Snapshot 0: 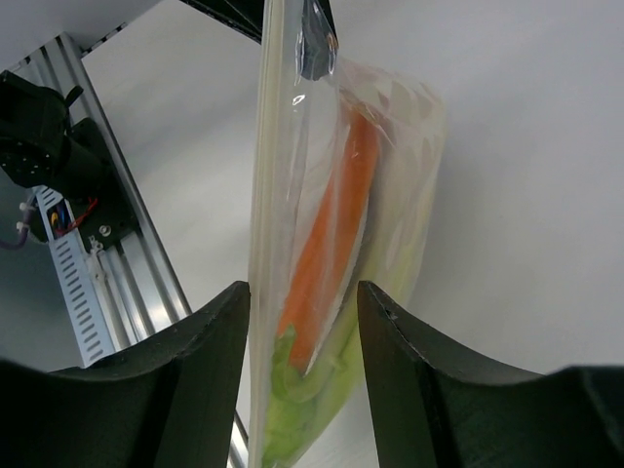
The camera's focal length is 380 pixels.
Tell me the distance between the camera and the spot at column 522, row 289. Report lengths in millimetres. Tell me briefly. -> The spot at column 522, row 289 sits about 322 millimetres away.
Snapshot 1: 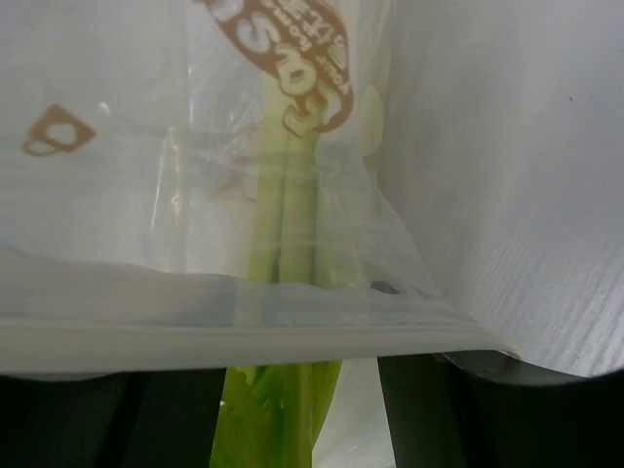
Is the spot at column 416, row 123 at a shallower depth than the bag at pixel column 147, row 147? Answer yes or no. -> Yes.
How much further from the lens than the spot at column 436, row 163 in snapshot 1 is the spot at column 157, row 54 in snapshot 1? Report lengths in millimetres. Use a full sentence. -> The spot at column 157, row 54 in snapshot 1 is farther by 51 millimetres.
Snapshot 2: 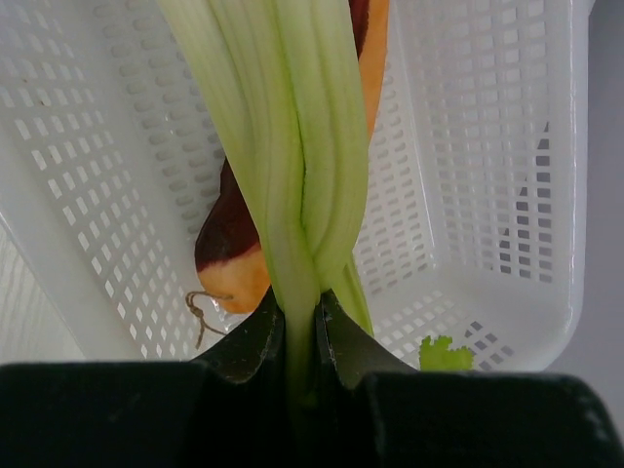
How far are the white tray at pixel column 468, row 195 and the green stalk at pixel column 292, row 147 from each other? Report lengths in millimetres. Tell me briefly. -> approx 204 millimetres
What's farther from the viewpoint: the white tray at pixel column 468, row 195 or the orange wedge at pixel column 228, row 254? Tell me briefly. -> The white tray, I'd say.
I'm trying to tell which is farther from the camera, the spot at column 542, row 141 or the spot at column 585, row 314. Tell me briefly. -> The spot at column 585, row 314 is the farther one.
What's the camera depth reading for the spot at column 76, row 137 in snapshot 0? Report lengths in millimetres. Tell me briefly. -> I'd estimate 506 millimetres.
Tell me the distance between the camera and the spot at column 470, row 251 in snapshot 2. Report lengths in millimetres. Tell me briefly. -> Somewhere near 301 millimetres.
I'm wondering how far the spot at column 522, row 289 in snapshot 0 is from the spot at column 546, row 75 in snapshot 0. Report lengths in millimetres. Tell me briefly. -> 220 millimetres or so.
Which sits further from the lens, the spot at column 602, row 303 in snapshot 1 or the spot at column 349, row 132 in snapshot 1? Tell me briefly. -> The spot at column 349, row 132 in snapshot 1 is deeper.
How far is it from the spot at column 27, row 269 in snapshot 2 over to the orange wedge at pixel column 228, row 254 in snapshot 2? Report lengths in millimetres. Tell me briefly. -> They're about 110 millimetres apart.
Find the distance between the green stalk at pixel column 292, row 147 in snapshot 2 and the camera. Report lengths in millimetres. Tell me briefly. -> Looks like 116 millimetres.
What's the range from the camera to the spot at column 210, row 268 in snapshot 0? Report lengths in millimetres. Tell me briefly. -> Looks like 408 millimetres.
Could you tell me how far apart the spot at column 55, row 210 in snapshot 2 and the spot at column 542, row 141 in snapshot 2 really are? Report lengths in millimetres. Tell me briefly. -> Somewhere around 247 millimetres.
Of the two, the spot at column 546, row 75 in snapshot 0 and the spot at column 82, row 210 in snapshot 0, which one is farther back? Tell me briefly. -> Probably the spot at column 82, row 210 in snapshot 0.
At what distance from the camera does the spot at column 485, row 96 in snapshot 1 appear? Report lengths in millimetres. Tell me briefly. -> 167 millimetres from the camera.
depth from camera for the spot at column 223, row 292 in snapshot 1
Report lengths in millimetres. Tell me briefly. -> Around 129 millimetres.
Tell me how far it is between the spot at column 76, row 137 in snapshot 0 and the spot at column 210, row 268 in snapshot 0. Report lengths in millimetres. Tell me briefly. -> It comes to 283 millimetres.
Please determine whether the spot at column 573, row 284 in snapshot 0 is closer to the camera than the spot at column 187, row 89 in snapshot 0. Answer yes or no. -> Yes.
